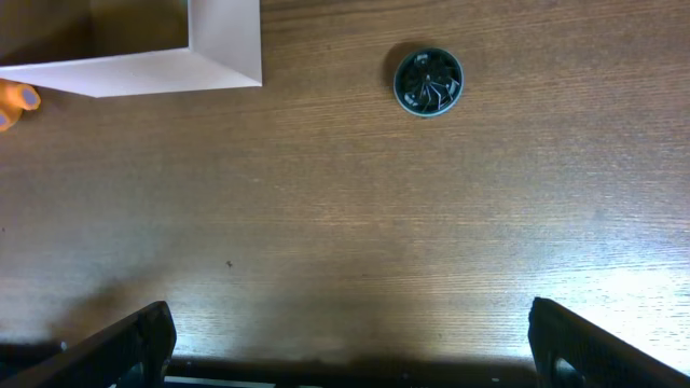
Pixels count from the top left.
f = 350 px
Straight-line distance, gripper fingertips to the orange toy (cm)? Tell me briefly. Measured at the fingertips, my distance to the orange toy is 43.6 cm.
